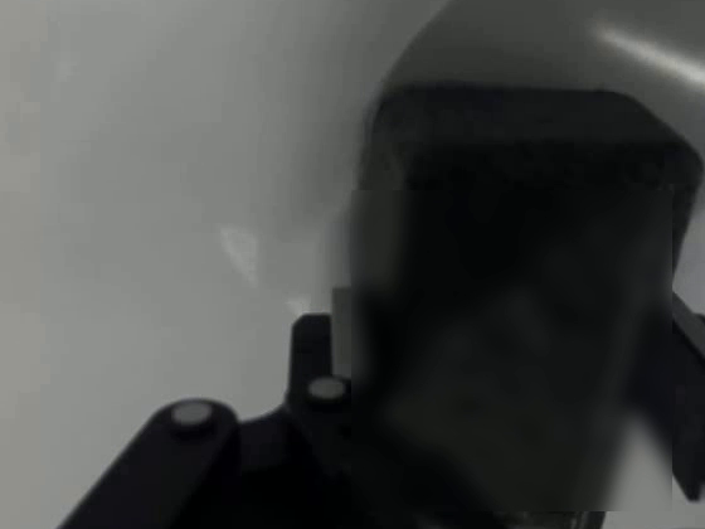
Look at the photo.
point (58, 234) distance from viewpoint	187 millimeters
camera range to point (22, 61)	169 millimeters
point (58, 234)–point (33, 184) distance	12 millimeters
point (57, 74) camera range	170 millimeters
